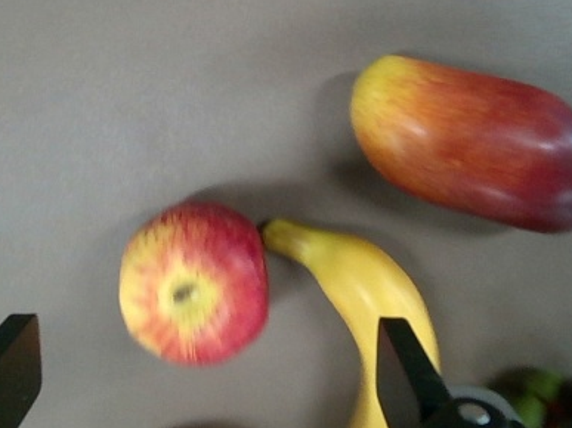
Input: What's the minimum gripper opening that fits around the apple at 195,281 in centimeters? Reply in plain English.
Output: That'd be about 6.3 centimetres.
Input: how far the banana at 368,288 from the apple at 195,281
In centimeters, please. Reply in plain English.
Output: 8.3 centimetres or so.
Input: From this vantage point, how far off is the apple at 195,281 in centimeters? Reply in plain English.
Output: 24.3 centimetres from the camera.
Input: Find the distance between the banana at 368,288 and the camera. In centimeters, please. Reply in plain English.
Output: Roughly 26.8 centimetres from the viewpoint.
